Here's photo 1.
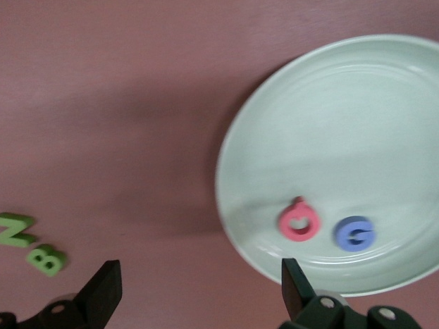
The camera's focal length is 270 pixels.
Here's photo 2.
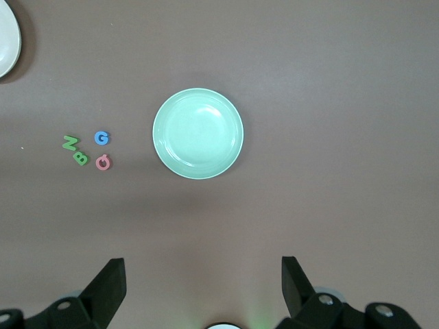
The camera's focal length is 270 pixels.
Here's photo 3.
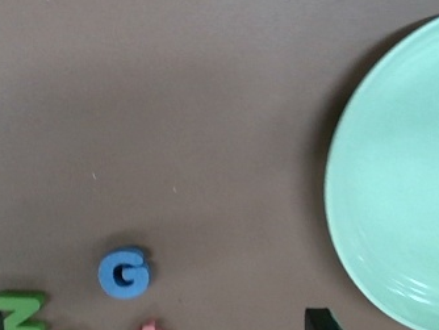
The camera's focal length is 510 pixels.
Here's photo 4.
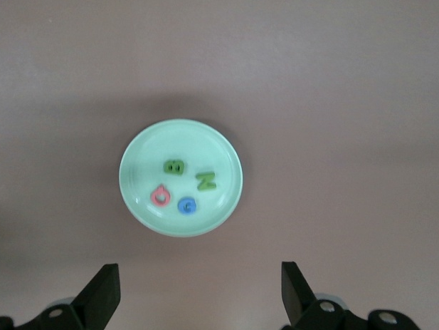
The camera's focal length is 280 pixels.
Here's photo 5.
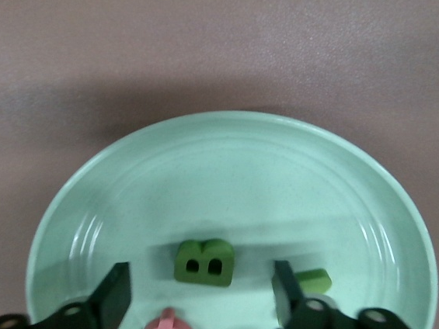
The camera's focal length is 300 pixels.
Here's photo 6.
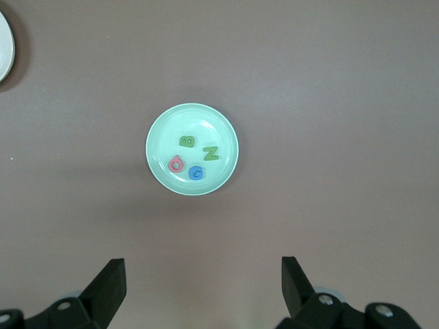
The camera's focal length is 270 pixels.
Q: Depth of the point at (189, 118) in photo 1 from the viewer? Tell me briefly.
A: Roughly 21.0 cm from the viewpoint.
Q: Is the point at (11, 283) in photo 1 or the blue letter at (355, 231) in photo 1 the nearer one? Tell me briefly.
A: Going with the blue letter at (355, 231) in photo 1.
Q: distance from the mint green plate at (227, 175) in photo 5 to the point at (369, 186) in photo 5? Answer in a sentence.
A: That's roughly 6.7 cm.
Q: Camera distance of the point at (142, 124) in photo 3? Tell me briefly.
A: Depth: 29.7 cm.
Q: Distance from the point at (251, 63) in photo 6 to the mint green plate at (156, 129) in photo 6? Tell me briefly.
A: ~24.9 cm
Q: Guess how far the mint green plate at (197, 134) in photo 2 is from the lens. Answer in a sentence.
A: Its depth is about 60.1 cm.
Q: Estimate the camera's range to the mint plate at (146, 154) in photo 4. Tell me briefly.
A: About 45.2 cm.
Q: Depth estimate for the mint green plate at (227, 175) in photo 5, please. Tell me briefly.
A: About 15.2 cm.
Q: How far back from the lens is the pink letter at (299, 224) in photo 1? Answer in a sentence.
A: It's 22.9 cm away.
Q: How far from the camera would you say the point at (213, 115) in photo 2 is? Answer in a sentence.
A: I'd say 59.2 cm.
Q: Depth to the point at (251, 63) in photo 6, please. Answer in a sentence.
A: That's 56.2 cm.
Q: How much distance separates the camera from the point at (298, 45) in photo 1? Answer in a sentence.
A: Its depth is about 18.8 cm.
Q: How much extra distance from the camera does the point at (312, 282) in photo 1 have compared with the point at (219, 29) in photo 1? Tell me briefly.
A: Looks like 4.3 cm.
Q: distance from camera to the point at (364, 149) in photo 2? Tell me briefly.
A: Roughly 60.1 cm from the viewpoint.
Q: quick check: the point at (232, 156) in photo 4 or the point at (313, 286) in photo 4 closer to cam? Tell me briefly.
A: Should be the point at (232, 156) in photo 4.
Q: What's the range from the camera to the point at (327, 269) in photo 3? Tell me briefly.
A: 32.6 cm, roughly.
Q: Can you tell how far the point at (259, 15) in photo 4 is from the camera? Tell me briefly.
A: 40.3 cm or so.
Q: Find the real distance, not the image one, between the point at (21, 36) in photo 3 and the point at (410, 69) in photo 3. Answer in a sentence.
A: The distance is about 22.3 cm.
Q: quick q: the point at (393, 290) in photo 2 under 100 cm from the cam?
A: yes
